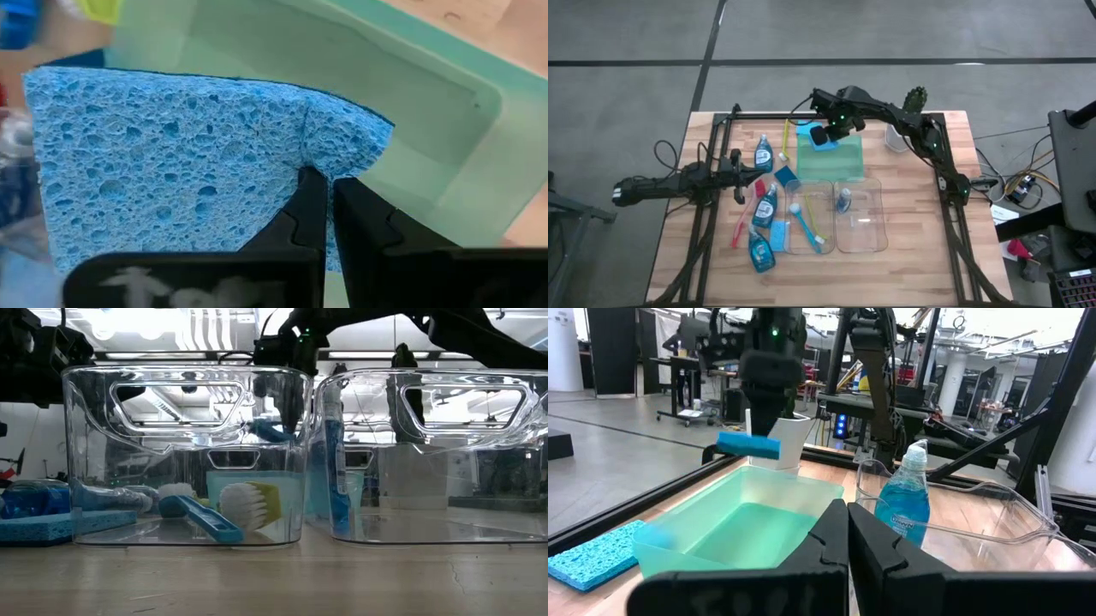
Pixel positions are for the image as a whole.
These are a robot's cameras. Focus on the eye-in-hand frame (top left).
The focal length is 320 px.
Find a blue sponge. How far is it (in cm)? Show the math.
Position in the image: (179, 162)
Edges: (40, 171), (392, 125)
Size in the image = √((392 - 40)² + (171 - 125)²) = 355 px
Actual size ≈ 12.7 cm
Depth = focal length · actual size / size in the image = 320 · 12.7 / 355 = 11.4 cm
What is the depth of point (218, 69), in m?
0.24
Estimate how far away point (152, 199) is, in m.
0.12
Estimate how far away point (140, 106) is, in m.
0.11
